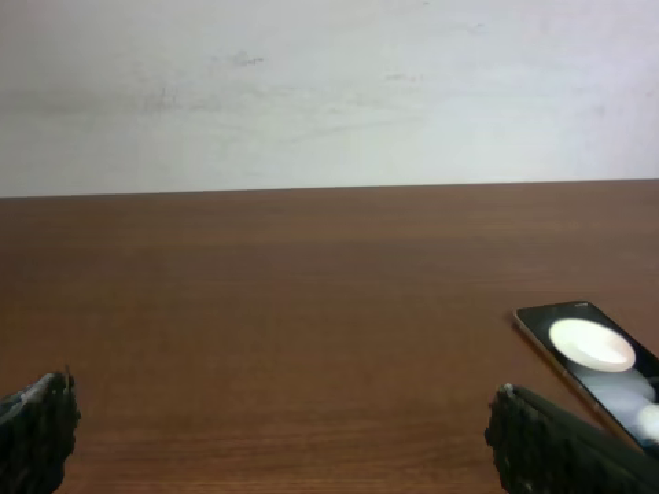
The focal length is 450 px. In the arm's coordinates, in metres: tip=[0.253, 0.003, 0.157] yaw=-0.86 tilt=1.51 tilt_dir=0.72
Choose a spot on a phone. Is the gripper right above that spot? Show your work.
Phone: at (643, 398)
Going straight down, the gripper lands: below the picture
Error right in the picture ≈ 0.223 m
Error up in the picture ≈ 0.139 m
Picture right, in the arm's axes = (cos(yaw), sin(yaw)) = (cos(-0.86), sin(-0.86)) = (0.652, -0.758)
Picture up, in the arm's axes = (-sin(yaw), cos(yaw)) = (0.758, 0.652)
Move = error right * picture right + error up * picture up = 0.223 * (0.652, -0.758) + 0.139 * (0.758, 0.652) = (0.251, -0.078) m
New position = tip + move = (0.253, 0.003) + (0.251, -0.078) = (0.504, -0.075) m
Distance to move = sqrt(0.251^2 + (-0.078)^2) = 0.263 m
Lined up (within 0.02 m)? 0.263 >= 0.02, so no
